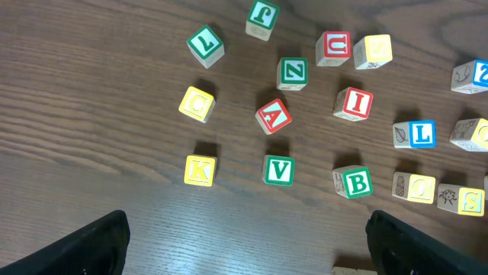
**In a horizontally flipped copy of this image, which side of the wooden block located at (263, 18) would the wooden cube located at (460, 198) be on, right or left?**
left

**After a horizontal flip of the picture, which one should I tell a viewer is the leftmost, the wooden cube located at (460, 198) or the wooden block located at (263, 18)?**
the wooden cube

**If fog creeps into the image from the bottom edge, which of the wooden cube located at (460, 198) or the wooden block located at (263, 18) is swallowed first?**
the wooden cube

